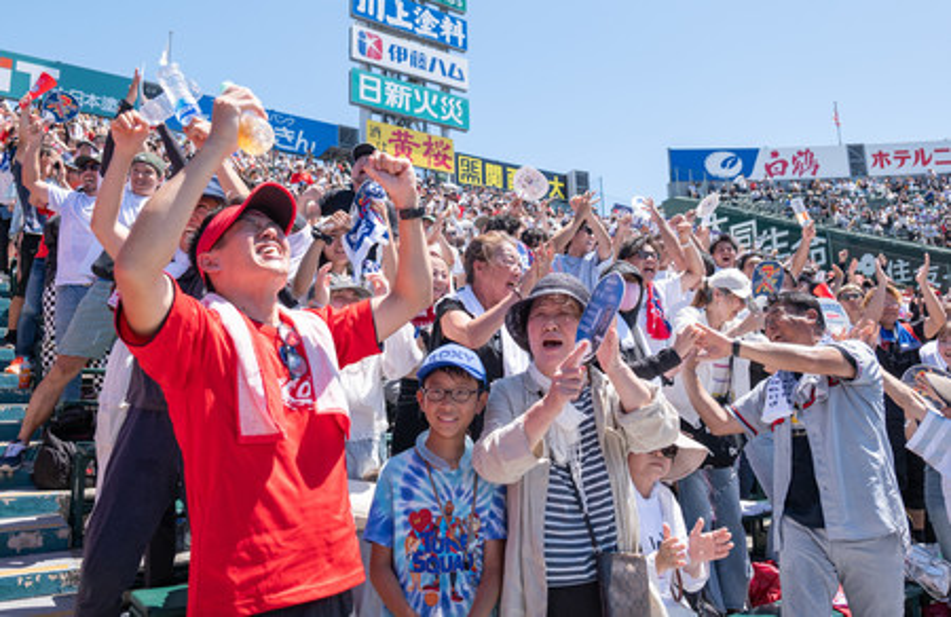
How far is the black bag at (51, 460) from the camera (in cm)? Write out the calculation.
Opposite edges: (50, 431), (50, 490)
Real size ≈ 37.3 cm
Size in the image = 490 - 431 = 59 px
Focal length ≈ 670 px
Depth = focal length · real size / size in the image = 670 · 37.3 / 59 = 423.6 cm
